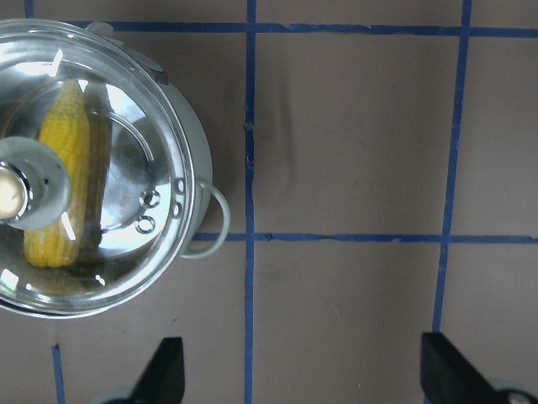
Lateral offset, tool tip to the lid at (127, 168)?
0.159 m left
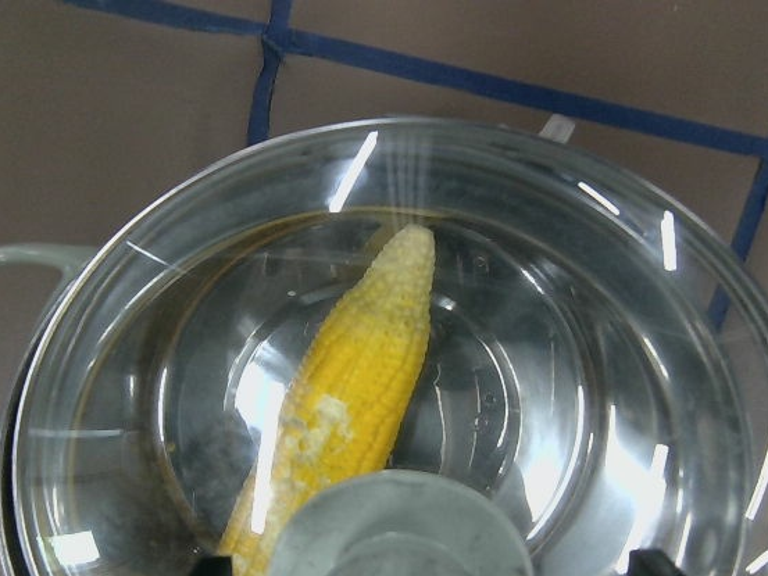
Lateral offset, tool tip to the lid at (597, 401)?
0.076 m right
